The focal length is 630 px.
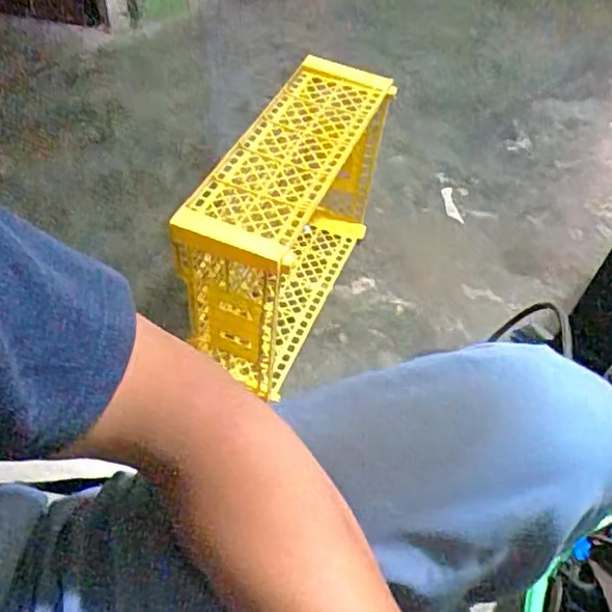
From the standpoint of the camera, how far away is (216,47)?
133.6cm

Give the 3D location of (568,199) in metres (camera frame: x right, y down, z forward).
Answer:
(0.572, -0.231, 1.380)

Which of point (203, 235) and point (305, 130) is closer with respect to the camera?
point (203, 235)

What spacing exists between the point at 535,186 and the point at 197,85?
81.3 cm

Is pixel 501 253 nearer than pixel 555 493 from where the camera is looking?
No

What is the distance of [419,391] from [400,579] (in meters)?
0.11

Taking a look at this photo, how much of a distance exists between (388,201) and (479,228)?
203 millimetres

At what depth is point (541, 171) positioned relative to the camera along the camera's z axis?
4.505 ft

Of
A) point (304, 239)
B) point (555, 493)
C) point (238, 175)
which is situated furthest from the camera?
point (304, 239)

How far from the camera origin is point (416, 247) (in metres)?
1.38

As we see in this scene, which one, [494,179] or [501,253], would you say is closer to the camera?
[501,253]

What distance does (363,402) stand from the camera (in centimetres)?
40.4

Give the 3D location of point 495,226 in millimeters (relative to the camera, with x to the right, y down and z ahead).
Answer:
(372, -156, 1247)

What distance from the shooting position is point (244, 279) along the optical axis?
29.18 inches

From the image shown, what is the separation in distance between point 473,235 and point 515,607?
746mm

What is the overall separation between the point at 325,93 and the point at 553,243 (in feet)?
2.10

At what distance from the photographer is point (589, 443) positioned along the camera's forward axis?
0.35m

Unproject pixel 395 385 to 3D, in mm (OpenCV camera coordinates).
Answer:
(57, 50, 403)

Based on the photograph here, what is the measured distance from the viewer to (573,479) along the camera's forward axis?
0.34 m

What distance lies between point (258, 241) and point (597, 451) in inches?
16.93

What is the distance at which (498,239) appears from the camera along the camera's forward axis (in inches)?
49.60

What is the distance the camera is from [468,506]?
0.35 metres

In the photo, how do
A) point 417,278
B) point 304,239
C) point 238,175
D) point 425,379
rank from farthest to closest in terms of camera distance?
point 417,278 → point 304,239 → point 238,175 → point 425,379
